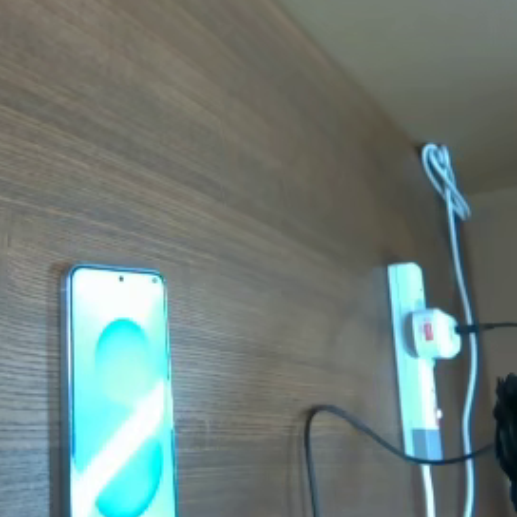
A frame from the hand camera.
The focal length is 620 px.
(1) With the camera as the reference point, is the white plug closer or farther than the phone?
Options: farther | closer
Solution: farther
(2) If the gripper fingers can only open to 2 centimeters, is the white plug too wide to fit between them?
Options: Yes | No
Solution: Yes
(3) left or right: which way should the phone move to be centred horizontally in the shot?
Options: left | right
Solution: right
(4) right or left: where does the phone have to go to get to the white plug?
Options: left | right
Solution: right
